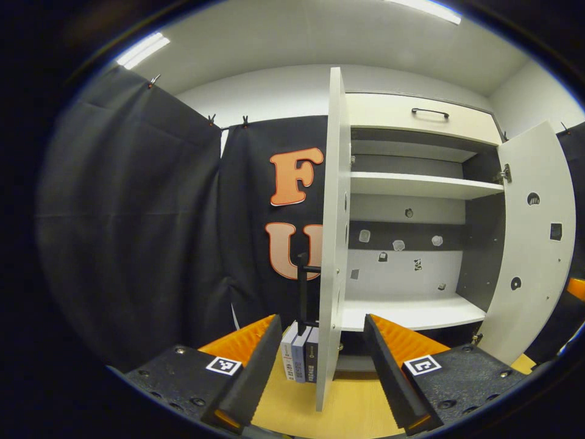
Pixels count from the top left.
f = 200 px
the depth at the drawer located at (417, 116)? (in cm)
39.9 cm
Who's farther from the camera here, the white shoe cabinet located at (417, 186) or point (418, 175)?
The white shoe cabinet located at (417, 186)
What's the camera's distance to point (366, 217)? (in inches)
28.0 in
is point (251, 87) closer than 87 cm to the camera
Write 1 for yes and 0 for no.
0
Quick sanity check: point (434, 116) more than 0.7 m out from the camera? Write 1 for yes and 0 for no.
0
